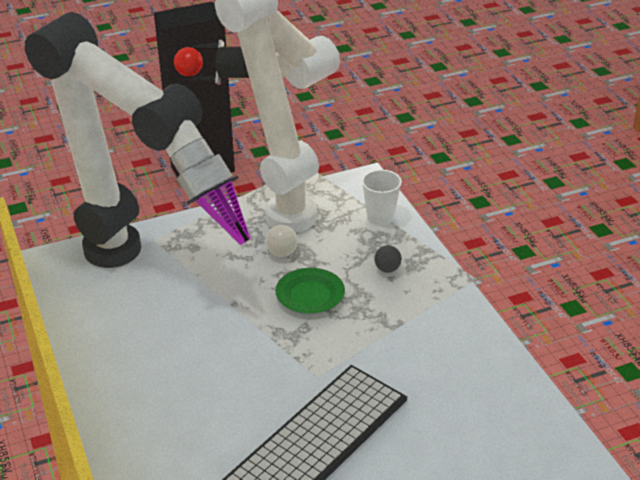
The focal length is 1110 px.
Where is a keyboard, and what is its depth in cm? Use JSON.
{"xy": [323, 430], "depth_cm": 194.0}
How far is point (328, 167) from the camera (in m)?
3.958
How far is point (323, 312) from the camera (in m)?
2.199
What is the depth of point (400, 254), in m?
2.274
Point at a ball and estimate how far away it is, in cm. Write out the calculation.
Pixel: (387, 258)
Edges: (378, 249), (397, 268)
Size in pixels = sqrt((397 - 378)^2 + (268 - 249)^2) = 27 px
Actual size: about 5.5 cm
Distance from the camera = focal length * actual size / size in pixels = 1110 * 5.5 / 27 = 226.1 cm
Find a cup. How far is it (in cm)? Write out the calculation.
Pixel: (381, 195)
Edges: (381, 170), (381, 225)
Size in pixels = 225 - 170 = 55 px
Actual size: about 12.0 cm
Distance from the camera = focal length * actual size / size in pixels = 1110 * 12.0 / 55 = 242.2 cm
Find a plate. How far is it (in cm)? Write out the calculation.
Pixel: (310, 290)
Edges: (276, 294), (344, 286)
Size in pixels = sqrt((344 - 276)^2 + (294 - 286)^2) = 68 px
Actual size: about 13.7 cm
Distance from the camera = focal length * actual size / size in pixels = 1110 * 13.7 / 68 = 223.6 cm
